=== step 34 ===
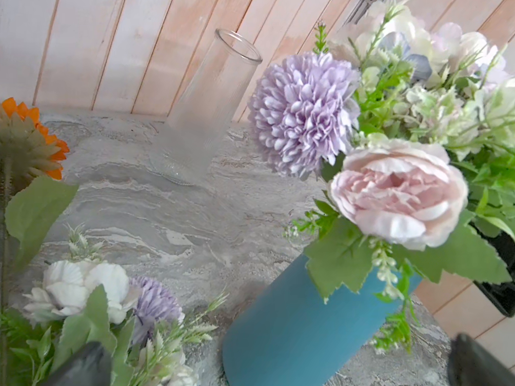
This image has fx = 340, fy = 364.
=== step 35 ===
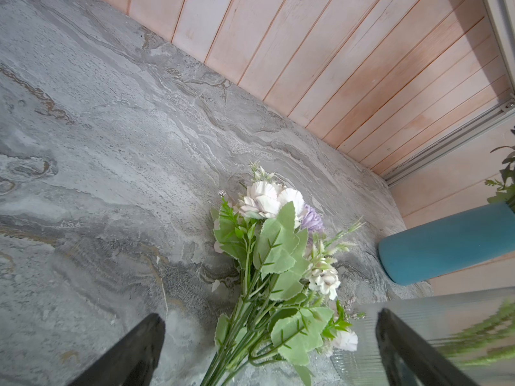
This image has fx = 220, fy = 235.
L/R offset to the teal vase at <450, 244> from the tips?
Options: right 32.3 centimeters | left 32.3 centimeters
right 32.3 centimeters
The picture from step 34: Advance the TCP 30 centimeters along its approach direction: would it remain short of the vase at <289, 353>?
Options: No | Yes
No
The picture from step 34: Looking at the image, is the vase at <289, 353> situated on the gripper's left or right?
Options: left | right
right
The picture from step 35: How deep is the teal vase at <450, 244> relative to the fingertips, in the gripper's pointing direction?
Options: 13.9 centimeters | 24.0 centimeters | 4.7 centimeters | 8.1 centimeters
24.0 centimeters
